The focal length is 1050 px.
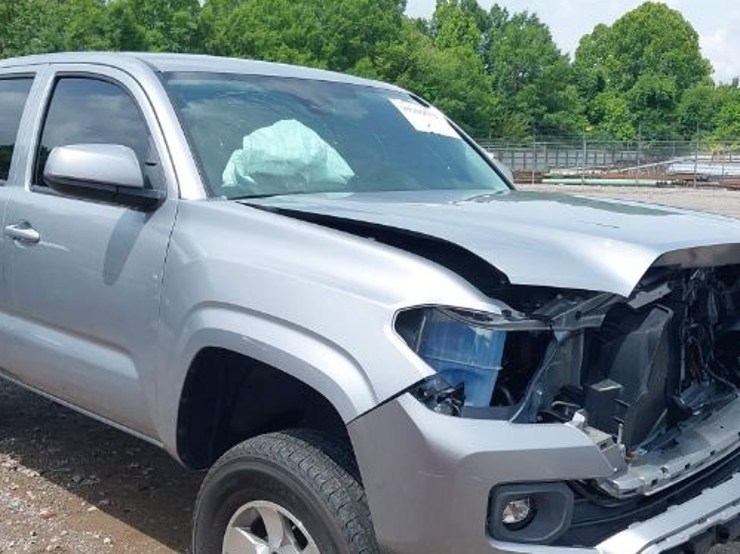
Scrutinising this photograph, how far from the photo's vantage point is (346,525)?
2.86 meters

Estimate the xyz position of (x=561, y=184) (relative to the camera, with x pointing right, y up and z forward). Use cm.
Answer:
(789, 380, 4386)

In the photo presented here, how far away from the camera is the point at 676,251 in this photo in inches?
118

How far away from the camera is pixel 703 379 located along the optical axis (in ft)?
12.0

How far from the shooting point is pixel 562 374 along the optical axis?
9.81 feet

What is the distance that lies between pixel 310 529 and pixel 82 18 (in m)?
57.0

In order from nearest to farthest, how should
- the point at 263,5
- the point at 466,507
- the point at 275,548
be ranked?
the point at 466,507 < the point at 275,548 < the point at 263,5

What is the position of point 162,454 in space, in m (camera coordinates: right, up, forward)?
(-1.16, -0.99, 5.79)

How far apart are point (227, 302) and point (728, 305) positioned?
1.81m

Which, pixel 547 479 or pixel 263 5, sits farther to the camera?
pixel 263 5

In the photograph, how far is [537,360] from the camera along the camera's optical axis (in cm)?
298

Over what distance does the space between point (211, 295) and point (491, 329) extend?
99 centimetres

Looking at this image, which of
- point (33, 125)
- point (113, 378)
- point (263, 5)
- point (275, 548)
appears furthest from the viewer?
point (263, 5)

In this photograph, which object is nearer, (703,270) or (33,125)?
(703,270)

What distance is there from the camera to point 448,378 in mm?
2834

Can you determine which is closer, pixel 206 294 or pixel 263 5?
pixel 206 294

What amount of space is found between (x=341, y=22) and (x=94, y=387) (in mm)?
71785

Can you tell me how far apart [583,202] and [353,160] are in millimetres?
930

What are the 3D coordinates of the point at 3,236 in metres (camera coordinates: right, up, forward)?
(-1.55, 0.17, 4.42)

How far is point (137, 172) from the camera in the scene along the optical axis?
3.61 m

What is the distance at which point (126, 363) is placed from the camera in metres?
3.73

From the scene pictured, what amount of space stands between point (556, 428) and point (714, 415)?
100 cm

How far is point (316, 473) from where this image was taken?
9.65ft
